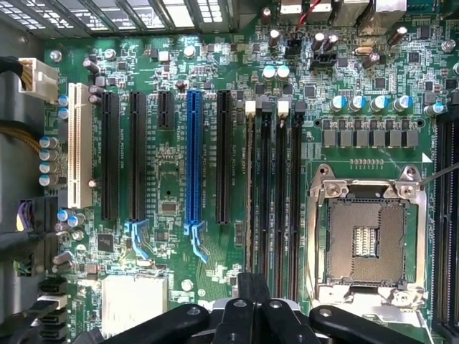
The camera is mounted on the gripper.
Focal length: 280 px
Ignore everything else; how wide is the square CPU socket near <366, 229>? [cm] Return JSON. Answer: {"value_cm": 5}
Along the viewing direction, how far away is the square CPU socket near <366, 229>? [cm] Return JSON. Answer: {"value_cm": 19}
